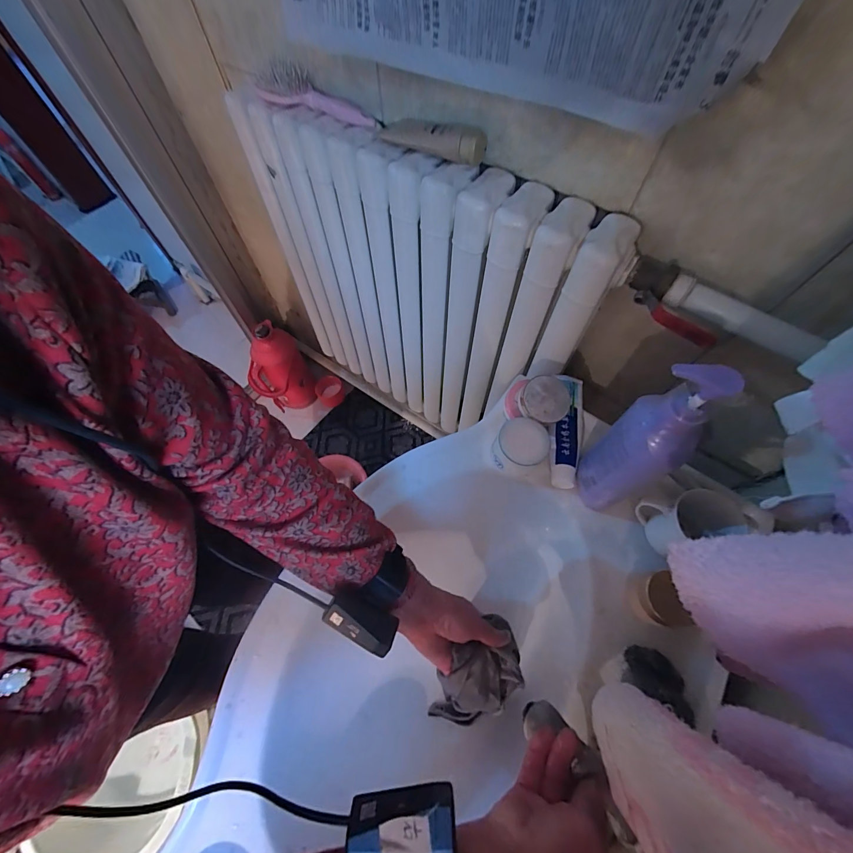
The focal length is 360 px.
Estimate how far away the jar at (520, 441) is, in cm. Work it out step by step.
Endpoints: (491, 447), (550, 447)
Real size ≈ 8.7 cm
Size in the image = 550 − 491 = 59 px
Depth = focal length × real size ÷ size in the image = 360 × 8.7 ÷ 59 = 53.1 cm
